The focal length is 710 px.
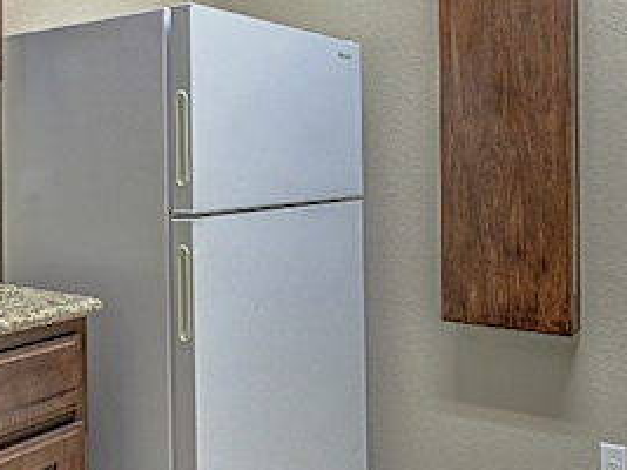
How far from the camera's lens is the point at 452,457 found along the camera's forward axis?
2226mm

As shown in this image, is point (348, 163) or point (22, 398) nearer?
point (22, 398)

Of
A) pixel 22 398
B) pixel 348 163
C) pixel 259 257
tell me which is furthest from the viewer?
pixel 348 163

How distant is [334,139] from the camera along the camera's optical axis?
2.12m

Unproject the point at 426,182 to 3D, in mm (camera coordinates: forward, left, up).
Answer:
(2193, -359, 170)

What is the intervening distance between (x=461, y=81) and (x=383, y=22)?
40 cm

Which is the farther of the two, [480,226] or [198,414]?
[480,226]

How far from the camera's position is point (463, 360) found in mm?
2167

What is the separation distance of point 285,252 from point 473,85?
71 centimetres

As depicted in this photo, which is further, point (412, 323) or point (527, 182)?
point (412, 323)

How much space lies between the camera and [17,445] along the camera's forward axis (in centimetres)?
154

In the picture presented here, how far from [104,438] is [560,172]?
1350 mm

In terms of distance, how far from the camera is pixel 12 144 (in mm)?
2002

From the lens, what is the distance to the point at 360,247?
2279 millimetres

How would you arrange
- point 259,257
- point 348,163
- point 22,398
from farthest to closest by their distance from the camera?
1. point 348,163
2. point 259,257
3. point 22,398

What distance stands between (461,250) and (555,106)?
0.49 m

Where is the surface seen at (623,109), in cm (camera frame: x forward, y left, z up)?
(181, -83, 34)

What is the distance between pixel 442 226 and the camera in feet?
6.80

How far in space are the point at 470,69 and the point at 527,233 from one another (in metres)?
0.49

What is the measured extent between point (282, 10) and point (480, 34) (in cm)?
82

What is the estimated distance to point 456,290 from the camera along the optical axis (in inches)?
81.4

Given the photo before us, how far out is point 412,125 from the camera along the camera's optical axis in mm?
2206

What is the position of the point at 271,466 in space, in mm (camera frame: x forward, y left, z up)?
(1921, 99, -594)
